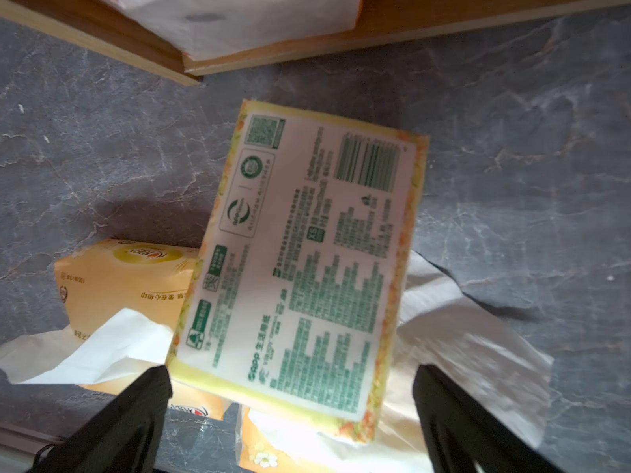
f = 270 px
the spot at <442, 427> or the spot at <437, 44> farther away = the spot at <437, 44>
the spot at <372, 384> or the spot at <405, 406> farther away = the spot at <405, 406>
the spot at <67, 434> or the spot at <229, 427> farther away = the spot at <67, 434>
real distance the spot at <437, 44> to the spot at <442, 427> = 16.1 cm
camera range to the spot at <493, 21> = 12.8 cm
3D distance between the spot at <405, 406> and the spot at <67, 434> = 39.5 cm
